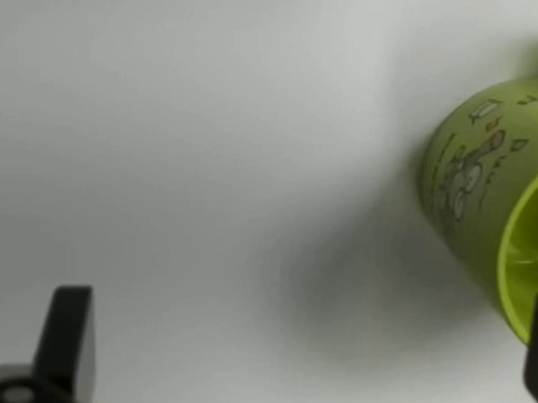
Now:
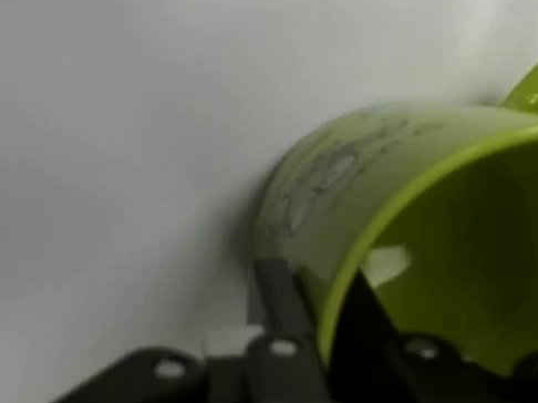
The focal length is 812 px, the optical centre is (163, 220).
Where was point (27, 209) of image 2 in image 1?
[185, 328]
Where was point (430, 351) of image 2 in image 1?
on the gripper
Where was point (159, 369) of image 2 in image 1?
on the gripper
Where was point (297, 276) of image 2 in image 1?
on the gripper
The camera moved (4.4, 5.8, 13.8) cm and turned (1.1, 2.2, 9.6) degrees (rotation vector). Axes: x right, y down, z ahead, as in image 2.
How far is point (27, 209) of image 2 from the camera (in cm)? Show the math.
In image 1: (185, 328)
Lens distortion: small
Without the rotation = (185, 328) rotated by (-1.1, -2.2, -9.6) degrees = (173, 341)
Shift in x = 173 - 27 = 146 px
Pixels from centre = 173 - 163 = 10 px
Depth = (focal length × move right - pixels from centre × move ahead) / shift = (812 × 4.4 - 10 × 13.8) / 146 = (3572.8 - 138) / 146 = 3434.8 / 146 = 23.5 cm
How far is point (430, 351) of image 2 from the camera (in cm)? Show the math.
In image 1: it moves with the camera, so can't triangulate
Depth ≈ 12.8 cm
